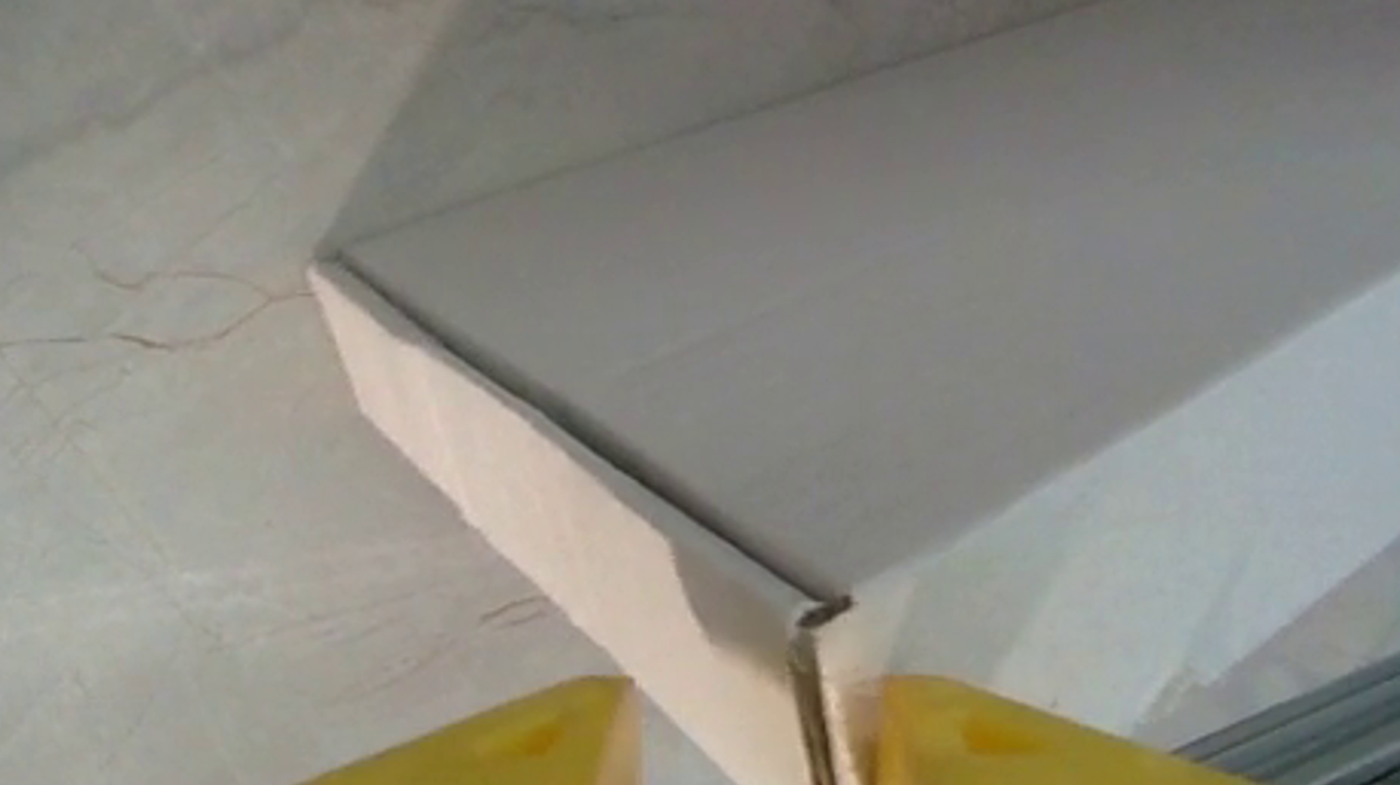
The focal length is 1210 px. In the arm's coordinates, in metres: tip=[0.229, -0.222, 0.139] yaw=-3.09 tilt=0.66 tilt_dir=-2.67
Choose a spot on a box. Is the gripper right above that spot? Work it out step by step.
Box: pixel (1016, 361)
Spot straight below the gripper: (720, 715)
Error right in the picture ≈ 0.038 m
Error up in the picture ≈ 0.022 m
Picture right, in the arm's axes = (cos(yaw), sin(yaw)) = (cos(-3.09), sin(-3.09)) = (-0.999, -0.052)
Picture up, in the arm's axes = (-sin(yaw), cos(yaw)) = (0.052, -0.999)
Move = error right × picture right + error up × picture up = 0.038 × (-0.999, -0.052) + 0.022 × (0.052, -0.999) = (-0.037, -0.024) m
Goal = tip + move = (0.229, -0.222) + (-0.037, -0.024) = (0.192, -0.246) m
Length of the move = √((-0.037)² + (-0.024)²) = 0.044 m
Lined up (within 0.02 m)? 0.044 ≥ 0.02, so no
